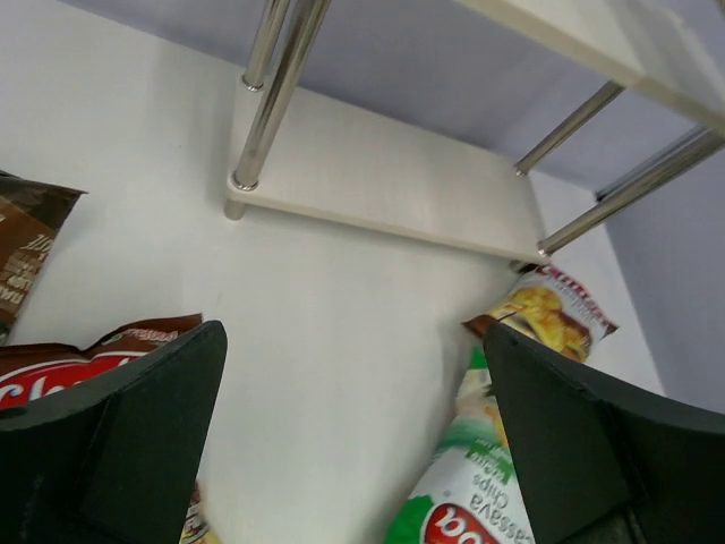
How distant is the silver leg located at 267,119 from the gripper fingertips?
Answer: 0.32 meters, roughly.
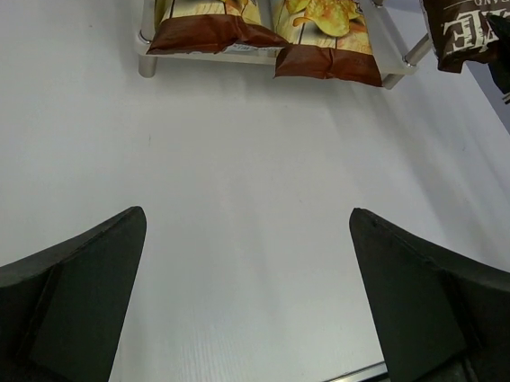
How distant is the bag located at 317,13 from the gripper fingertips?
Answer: 0.42 meters, roughly.
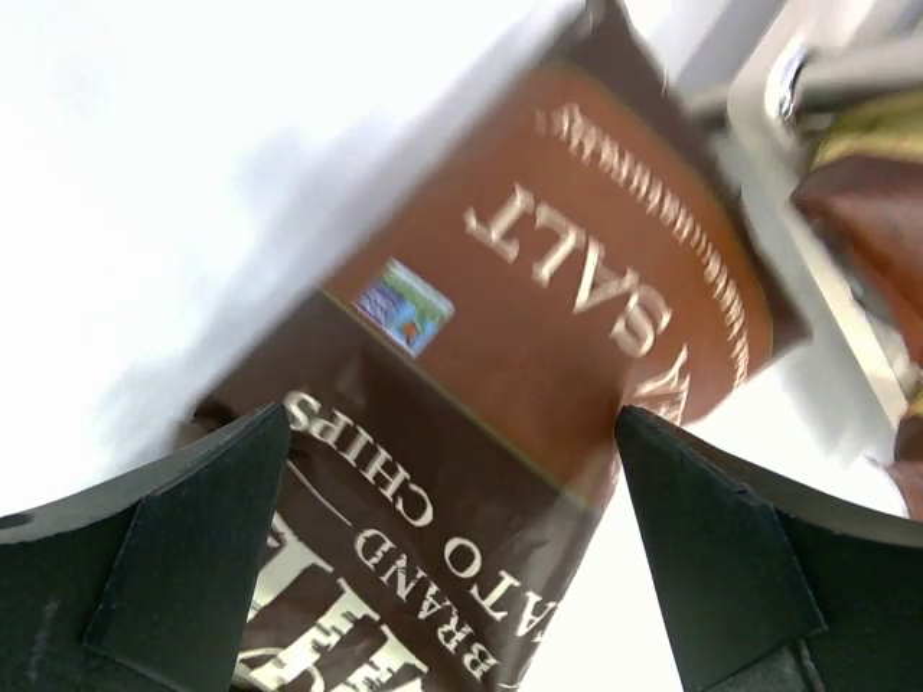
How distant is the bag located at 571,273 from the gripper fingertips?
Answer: 0.05 meters, roughly.
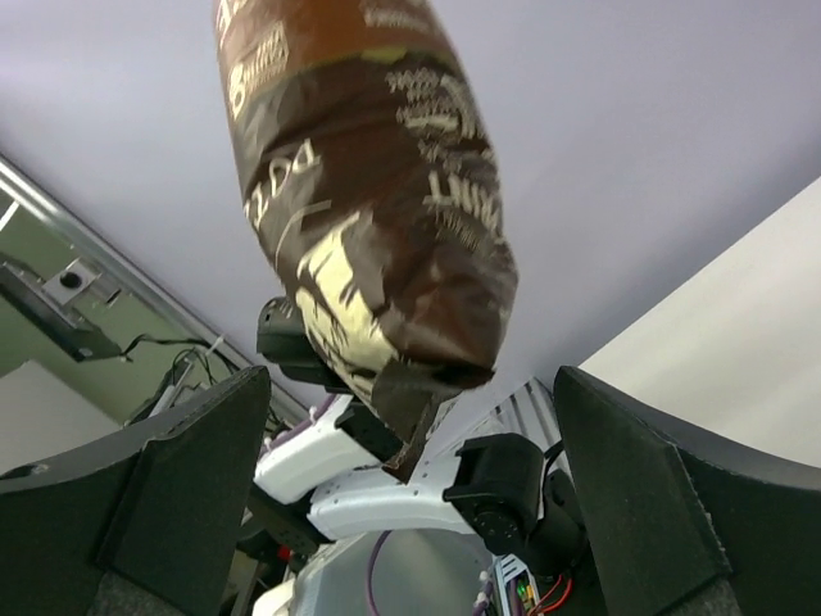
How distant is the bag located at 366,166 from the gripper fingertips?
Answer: 0.07 meters, roughly.
